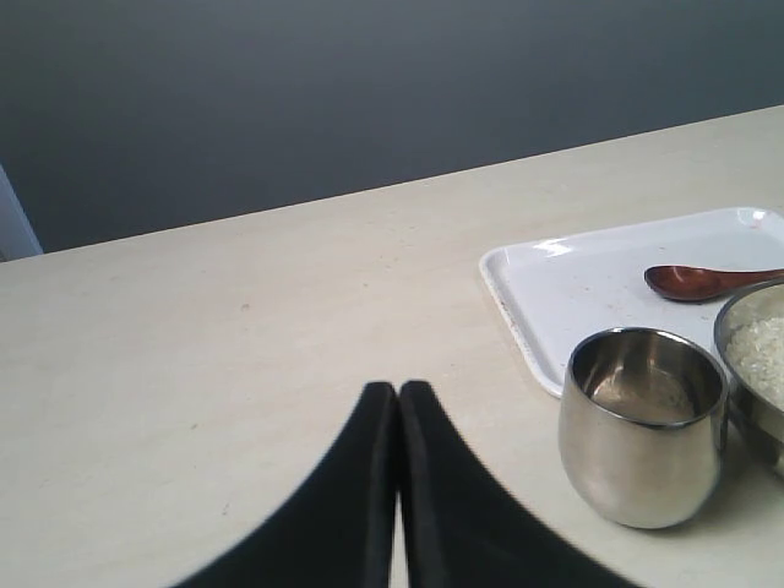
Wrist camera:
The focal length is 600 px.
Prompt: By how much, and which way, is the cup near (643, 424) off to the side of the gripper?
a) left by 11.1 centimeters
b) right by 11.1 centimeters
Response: b) right by 11.1 centimeters

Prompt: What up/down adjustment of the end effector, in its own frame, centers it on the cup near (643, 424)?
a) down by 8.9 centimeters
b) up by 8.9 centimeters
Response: a) down by 8.9 centimeters

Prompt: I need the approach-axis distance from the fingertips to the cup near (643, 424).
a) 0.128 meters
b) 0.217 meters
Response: a) 0.128 meters

